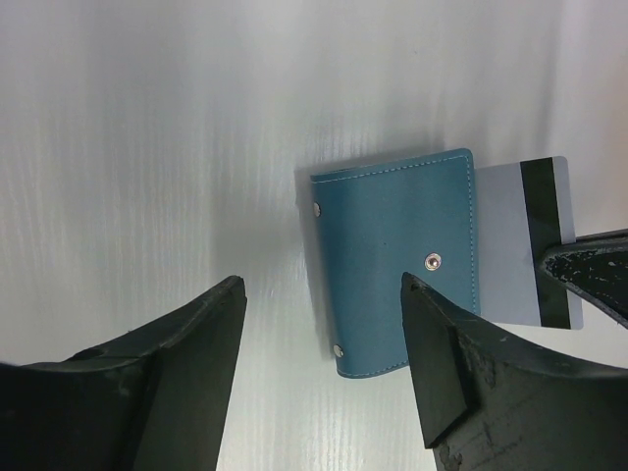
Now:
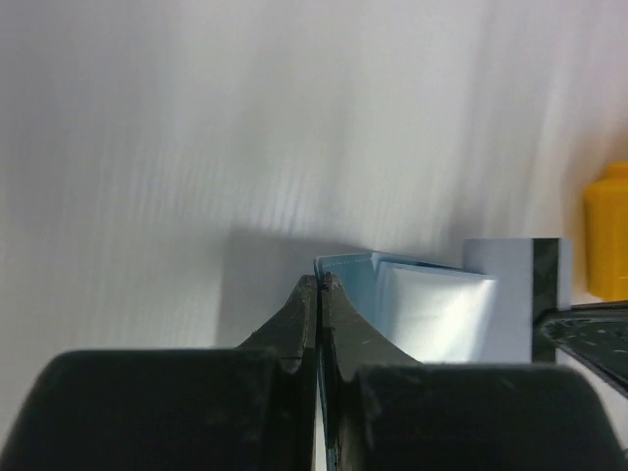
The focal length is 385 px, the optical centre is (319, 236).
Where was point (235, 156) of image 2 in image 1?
[230, 112]
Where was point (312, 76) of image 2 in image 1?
[301, 15]
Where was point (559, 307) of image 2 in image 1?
moved
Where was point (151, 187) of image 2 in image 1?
[153, 152]
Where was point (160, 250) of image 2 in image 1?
[170, 211]
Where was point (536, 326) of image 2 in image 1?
moved
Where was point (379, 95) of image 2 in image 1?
[381, 25]
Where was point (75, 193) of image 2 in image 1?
[85, 165]
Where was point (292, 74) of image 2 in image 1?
[279, 17]
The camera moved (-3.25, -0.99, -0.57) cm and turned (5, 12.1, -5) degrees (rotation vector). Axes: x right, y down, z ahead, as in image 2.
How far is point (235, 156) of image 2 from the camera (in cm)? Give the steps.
Same point in image 1: (230, 112)
Lens distortion: small
Corrected for the turn = (230, 112) rotated by (-5, -12.1, 5) degrees = (153, 130)
Shift in x = 153 − 235 = -82 px
Pixels from centre = 153 − 319 = -166 px
Depth = (focal length × move right − pixels from centre × move ahead) / shift = (385 × (-3.25) − (-166) × (-0.57)) / (-82) = (-1251.25 − 94.62) / (-82) = -1345.87 / (-82) = 16.4 cm
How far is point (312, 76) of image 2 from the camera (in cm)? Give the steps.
Same point in image 1: (301, 15)
Lens distortion: small
Corrected for the turn = (301, 15) rotated by (-5, -12.1, 5) degrees = (238, 48)
Shift in x = 238 − 312 = -74 px
Pixels from centre = 238 − 319 = -81 px
Depth = (focal length × move right − pixels from centre × move ahead) / shift = (385 × (-3.25) − (-81) × (-0.57)) / (-74) = (-1251.25 − 46.17) / (-74) = -1297.42 / (-74) = 17.5 cm
